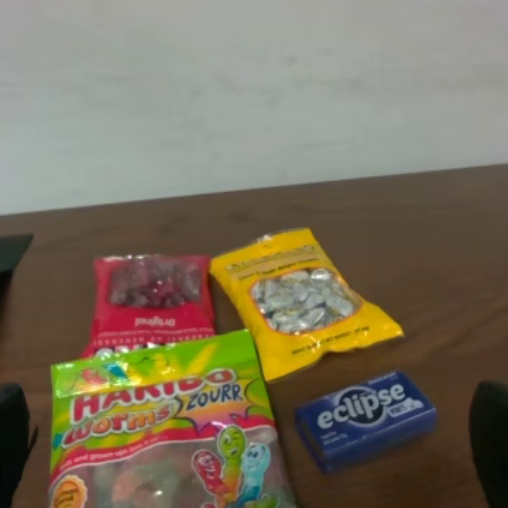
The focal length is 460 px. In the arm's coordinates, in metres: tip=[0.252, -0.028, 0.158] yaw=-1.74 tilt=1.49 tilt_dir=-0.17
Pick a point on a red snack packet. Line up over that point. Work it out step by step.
Red snack packet: at (154, 302)
Where the gripper would land: below the picture
Offset right in the picture ≈ -0.081 m
Offset up in the picture ≈ 0.239 m
Picture right, in the arm's axes = (cos(yaw), sin(yaw)) = (cos(-1.74), sin(-1.74)) = (-0.168, -0.986)
Picture up, in the arm's axes = (-sin(yaw), cos(yaw)) = (0.986, -0.168)
Move = offset right · picture right + offset up · picture up = -0.081 · (-0.168, -0.986) + 0.239 · (0.986, -0.168) = (0.249, 0.040) m
New position = tip + move = (0.252, -0.028) + (0.249, 0.040) = (0.501, 0.012) m
Length of the move = √(0.249² + 0.040²) = 0.252 m
Already lined up (within 0.02 m)? 0.252 ≥ 0.02, so no
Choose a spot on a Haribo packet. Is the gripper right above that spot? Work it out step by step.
Haribo packet: at (167, 435)
Where the gripper would land: below the picture
Offset right in the picture ≈ -0.053 m
Offset up in the picture ≈ 0.115 m
Picture right, in the arm's axes = (cos(yaw), sin(yaw)) = (cos(-1.74), sin(-1.74)) = (-0.168, -0.986)
Picture up, in the arm's axes = (-sin(yaw), cos(yaw)) = (0.986, -0.168)
Move = offset right · picture right + offset up · picture up = -0.053 · (-0.168, -0.986) + 0.115 · (0.986, -0.168) = (0.122, 0.033) m
New position = tip + move = (0.252, -0.028) + (0.122, 0.033) = (0.374, 0.005) m
Length of the move = √(0.122² + 0.033²) = 0.126 m
Lined up (within 0.02 m)? 0.126 ≥ 0.02, so no
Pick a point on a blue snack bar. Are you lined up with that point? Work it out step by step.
Blue snack bar: at (377, 414)
Where the gripper would land: below the picture
Offset right in the picture ≈ 0.071 m
Offset up in the picture ≈ 0.126 m
Picture right, in the arm's axes = (cos(yaw), sin(yaw)) = (cos(-1.74), sin(-1.74)) = (-0.168, -0.986)
Picture up, in the arm's axes = (-sin(yaw), cos(yaw)) = (0.986, -0.168)
Move = offset right · picture right + offset up · picture up = 0.071 · (-0.168, -0.986) + 0.126 · (0.986, -0.168) = (0.112, -0.091) m
New position = tip + move = (0.252, -0.028) + (0.112, -0.091) = (0.364, -0.119) m
Length of the move = √(0.112² + (-0.091)²) = 0.144 m
Lined up (within 0.02 m)? 0.144 ≥ 0.02, so no
